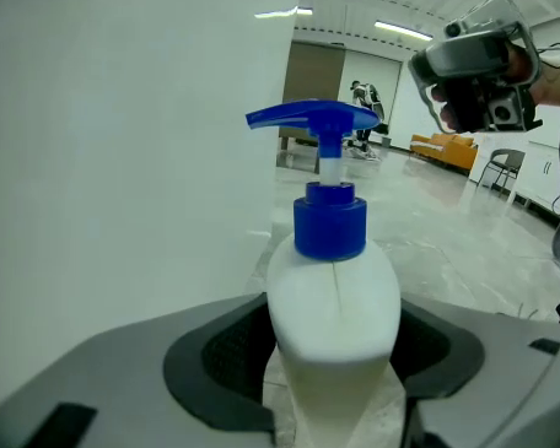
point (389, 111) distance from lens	408 centimetres
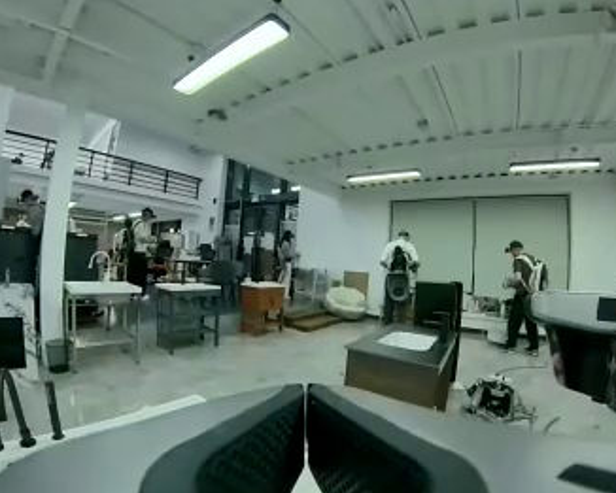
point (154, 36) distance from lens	186 centimetres
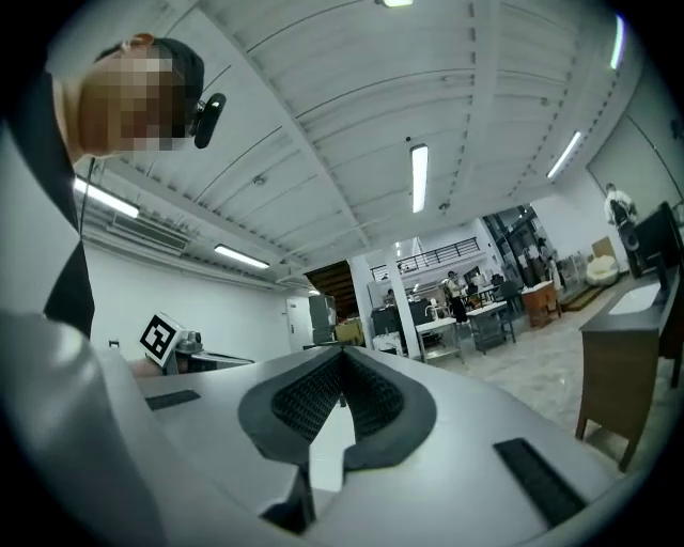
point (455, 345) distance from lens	245 centimetres
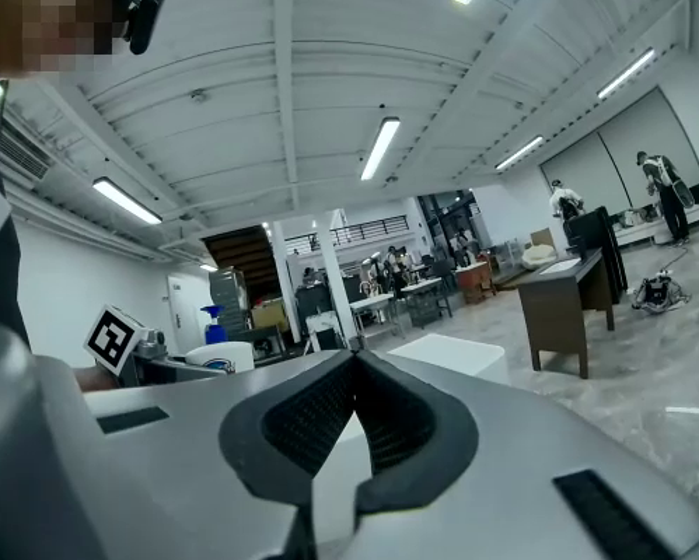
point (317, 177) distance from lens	313 centimetres
